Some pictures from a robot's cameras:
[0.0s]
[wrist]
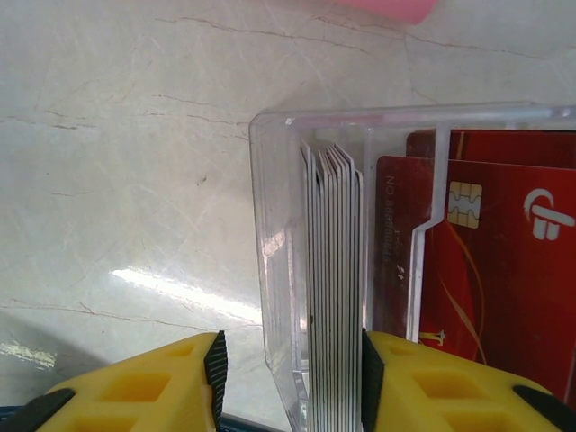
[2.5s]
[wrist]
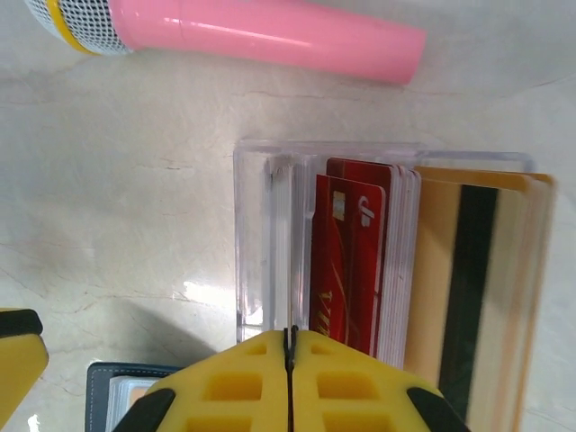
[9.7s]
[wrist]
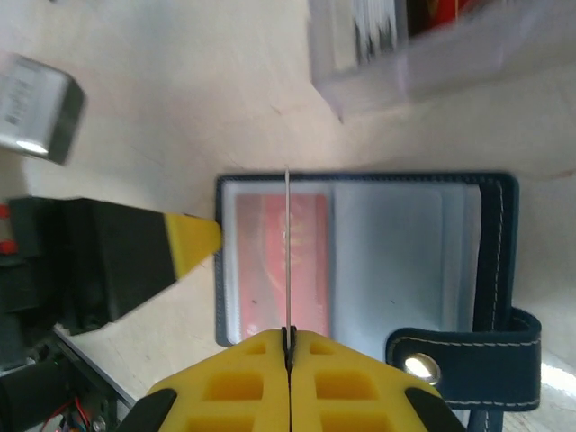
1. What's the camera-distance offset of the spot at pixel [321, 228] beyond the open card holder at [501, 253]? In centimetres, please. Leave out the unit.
4.2
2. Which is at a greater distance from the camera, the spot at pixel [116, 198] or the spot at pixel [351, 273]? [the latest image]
spot at pixel [116, 198]
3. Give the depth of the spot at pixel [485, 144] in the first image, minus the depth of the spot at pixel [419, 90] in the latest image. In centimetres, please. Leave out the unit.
-5.3
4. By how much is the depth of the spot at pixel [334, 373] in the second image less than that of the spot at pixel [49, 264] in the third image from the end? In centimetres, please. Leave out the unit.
8.2
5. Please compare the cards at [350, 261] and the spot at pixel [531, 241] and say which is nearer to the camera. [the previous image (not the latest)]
spot at pixel [531, 241]
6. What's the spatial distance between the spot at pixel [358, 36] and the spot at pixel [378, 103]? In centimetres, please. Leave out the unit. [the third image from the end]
2.3
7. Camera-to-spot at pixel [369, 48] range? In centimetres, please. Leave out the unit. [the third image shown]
9.9
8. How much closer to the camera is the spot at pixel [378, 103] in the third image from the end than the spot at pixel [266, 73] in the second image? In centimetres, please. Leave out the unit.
5.5
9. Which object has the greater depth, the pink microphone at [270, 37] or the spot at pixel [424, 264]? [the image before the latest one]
pink microphone at [270, 37]
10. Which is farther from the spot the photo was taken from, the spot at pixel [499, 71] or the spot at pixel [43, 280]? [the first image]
spot at pixel [43, 280]
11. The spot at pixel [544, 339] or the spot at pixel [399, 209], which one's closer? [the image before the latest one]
spot at pixel [399, 209]
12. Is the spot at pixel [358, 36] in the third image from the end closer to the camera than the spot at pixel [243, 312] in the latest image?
yes
